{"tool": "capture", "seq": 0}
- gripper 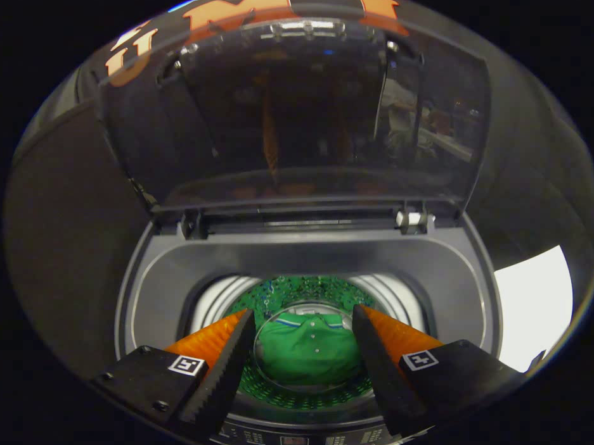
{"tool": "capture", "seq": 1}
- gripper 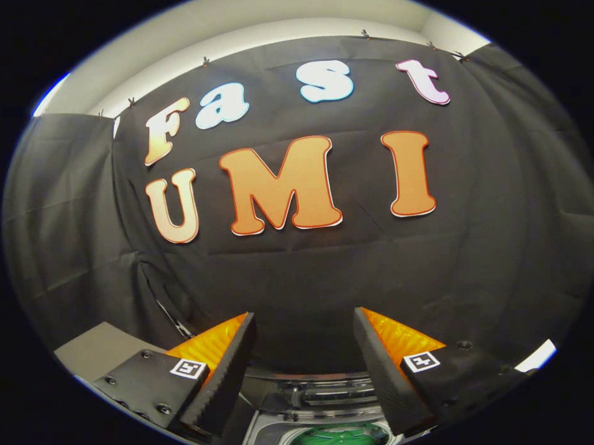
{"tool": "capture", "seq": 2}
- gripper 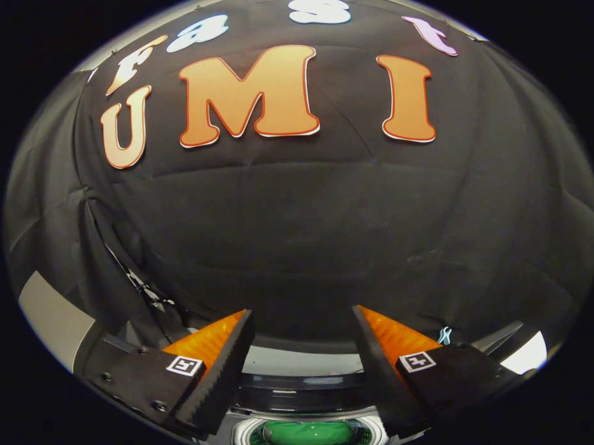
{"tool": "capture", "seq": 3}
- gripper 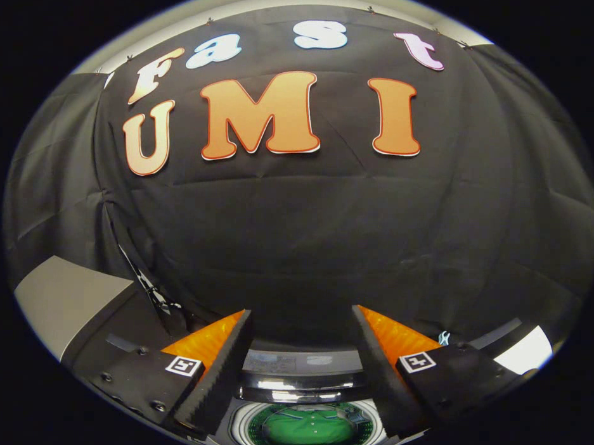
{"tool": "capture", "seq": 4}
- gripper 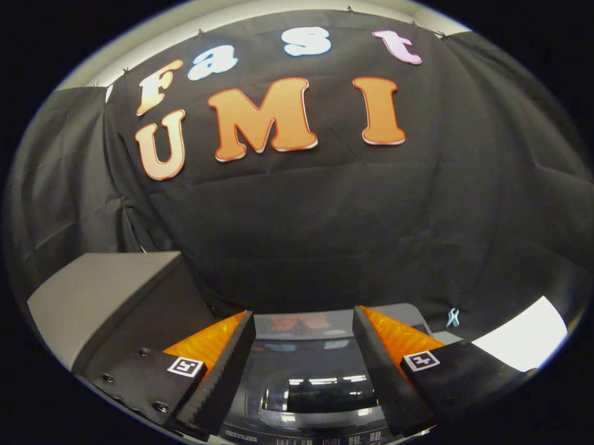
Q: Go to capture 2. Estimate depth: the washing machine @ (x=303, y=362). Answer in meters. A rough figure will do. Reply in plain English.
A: 0.80 m, roughly.
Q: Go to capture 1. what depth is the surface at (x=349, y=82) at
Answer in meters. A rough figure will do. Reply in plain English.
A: Estimated at 0.57 m.
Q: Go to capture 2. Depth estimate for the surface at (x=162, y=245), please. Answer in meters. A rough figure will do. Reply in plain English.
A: The depth is 0.70 m.
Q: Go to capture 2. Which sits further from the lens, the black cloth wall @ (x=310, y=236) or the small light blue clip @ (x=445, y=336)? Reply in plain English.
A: The small light blue clip is more distant.
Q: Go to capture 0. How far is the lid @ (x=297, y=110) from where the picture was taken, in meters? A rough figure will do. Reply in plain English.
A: 0.13 m.
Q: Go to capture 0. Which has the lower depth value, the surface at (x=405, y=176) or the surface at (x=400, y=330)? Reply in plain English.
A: The surface at (x=400, y=330) is nearer.
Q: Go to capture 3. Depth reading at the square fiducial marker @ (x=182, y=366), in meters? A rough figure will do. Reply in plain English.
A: 0.06 m from the camera.
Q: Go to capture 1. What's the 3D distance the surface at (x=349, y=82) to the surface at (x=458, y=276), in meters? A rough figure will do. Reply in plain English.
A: Looks like 0.92 m.
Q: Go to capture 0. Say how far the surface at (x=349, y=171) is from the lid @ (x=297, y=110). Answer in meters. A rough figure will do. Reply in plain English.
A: Somewhere around 0.07 m.
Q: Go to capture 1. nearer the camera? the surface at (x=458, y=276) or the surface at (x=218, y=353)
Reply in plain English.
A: The surface at (x=218, y=353) is closest.
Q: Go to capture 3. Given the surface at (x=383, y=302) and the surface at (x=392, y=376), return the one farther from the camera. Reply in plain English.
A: The surface at (x=383, y=302) is deeper.
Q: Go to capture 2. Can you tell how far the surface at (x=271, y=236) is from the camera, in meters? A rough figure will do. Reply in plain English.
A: I'd say 0.61 m.
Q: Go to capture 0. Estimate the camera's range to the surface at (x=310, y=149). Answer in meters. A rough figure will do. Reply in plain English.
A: That's 0.16 m.
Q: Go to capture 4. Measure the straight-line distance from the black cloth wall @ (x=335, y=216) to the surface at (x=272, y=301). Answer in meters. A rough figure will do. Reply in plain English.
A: ~0.58 m
